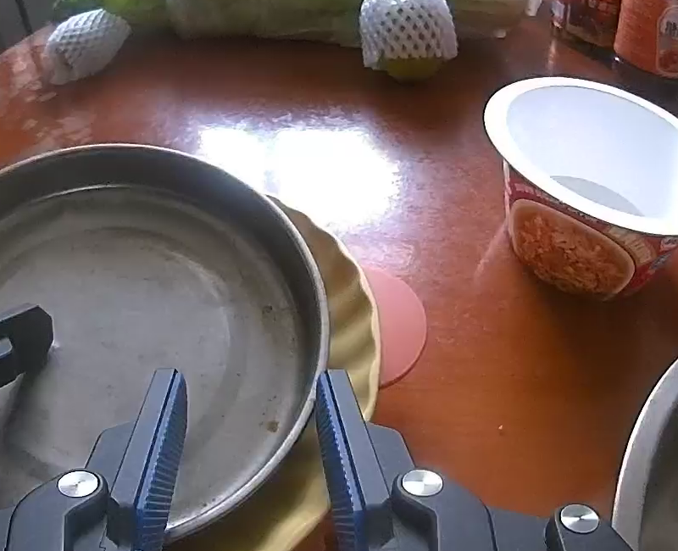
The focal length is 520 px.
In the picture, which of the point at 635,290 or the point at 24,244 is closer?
the point at 24,244

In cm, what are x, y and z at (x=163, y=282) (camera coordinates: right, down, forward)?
(-5.7, 0.3, 16.5)

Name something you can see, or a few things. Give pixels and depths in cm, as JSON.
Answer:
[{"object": "yellow plate", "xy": [351, 314], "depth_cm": 15.3}]

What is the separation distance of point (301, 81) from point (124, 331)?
233mm

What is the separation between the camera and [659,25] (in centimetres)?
28.3

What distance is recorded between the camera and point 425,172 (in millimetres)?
258

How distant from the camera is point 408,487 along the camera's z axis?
0.08 meters

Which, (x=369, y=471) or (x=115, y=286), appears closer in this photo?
(x=369, y=471)

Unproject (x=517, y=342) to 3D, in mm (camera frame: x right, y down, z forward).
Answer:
(67, 25, 188)

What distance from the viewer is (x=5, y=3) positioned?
668 millimetres

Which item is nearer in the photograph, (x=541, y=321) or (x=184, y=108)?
(x=541, y=321)

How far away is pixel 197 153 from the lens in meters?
0.27

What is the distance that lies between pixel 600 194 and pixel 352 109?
0.15 metres

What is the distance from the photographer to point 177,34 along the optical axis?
39.7cm

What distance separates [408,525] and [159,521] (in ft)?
0.14

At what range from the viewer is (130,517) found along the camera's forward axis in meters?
0.07

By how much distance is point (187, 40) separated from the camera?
0.39m

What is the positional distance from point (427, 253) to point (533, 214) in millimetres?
50
